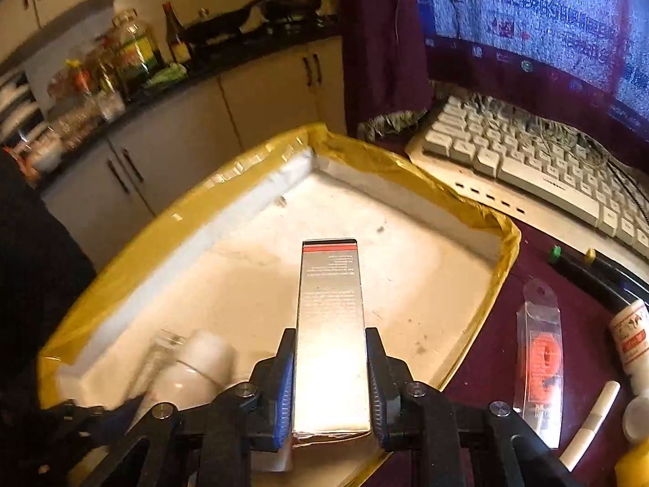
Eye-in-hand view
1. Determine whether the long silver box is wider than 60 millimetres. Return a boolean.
False
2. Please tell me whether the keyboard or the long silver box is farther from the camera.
keyboard
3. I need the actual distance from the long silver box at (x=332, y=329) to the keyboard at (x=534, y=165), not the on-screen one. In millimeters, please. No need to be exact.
233
